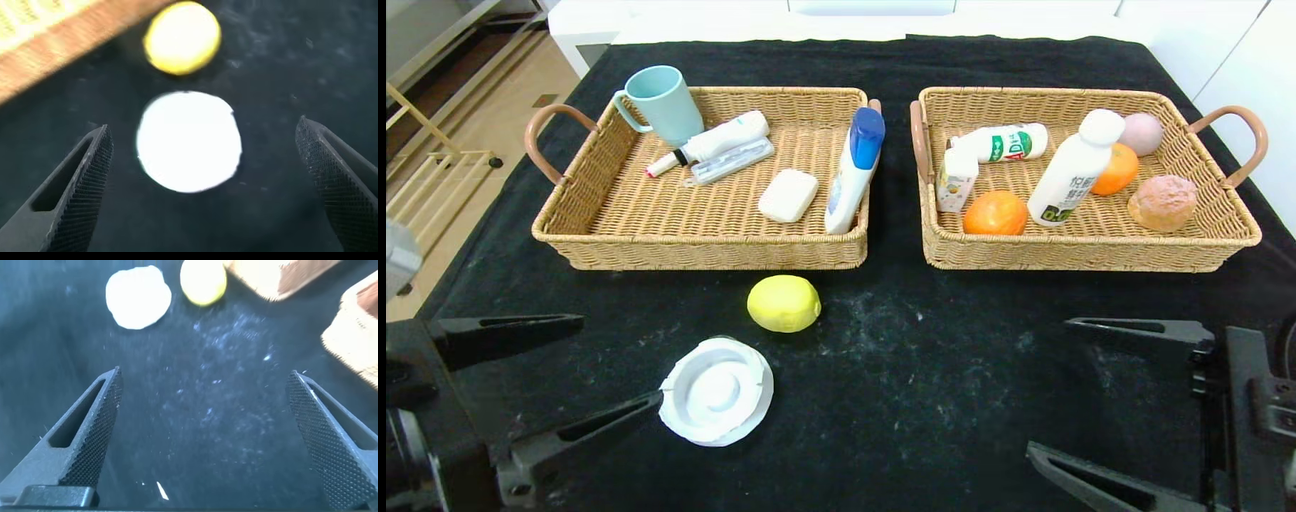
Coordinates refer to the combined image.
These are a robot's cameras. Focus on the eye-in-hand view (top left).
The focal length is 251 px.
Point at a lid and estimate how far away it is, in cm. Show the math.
Location: (189, 141)
Opposite edges: (135, 142), (240, 142)
Span in the image = 240 - 135 = 105 px
Actual span ~ 11.1 cm
Depth = focal length * actual span / span in the image = 251 * 11.1 / 105 = 26.5 cm
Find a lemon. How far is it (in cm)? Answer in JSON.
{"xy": [182, 38], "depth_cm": 24.6}
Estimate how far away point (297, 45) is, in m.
0.311
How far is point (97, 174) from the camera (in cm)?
10.3
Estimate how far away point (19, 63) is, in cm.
23.9
